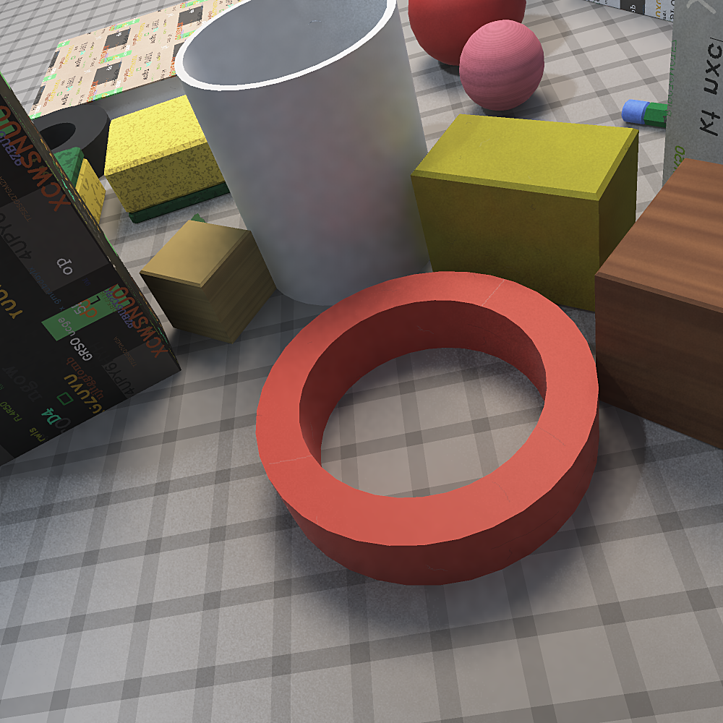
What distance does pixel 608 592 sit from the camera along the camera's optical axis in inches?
7.46

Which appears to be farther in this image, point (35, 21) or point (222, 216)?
point (35, 21)

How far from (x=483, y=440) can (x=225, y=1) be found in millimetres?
404

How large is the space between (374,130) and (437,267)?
0.06 metres

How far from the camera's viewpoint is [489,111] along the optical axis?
1.171 feet

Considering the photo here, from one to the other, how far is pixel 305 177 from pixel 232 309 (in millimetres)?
65

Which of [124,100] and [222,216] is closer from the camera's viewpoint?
[222,216]

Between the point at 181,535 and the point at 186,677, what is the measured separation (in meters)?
0.05

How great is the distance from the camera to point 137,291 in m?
0.28

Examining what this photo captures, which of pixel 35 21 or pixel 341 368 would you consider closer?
pixel 341 368

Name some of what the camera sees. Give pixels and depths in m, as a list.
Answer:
- block (528, 201): 0.231 m
- mug (314, 137): 0.235 m

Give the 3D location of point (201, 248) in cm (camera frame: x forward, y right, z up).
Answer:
(28.1, -6.2, 4.4)

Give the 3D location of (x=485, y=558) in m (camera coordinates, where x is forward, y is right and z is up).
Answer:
(0.194, 0.033, -0.053)

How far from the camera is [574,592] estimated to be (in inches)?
7.54

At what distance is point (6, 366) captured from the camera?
25.2 centimetres

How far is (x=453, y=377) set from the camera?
0.25 metres

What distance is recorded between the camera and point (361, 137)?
0.789 ft

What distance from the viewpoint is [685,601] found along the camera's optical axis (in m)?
0.18
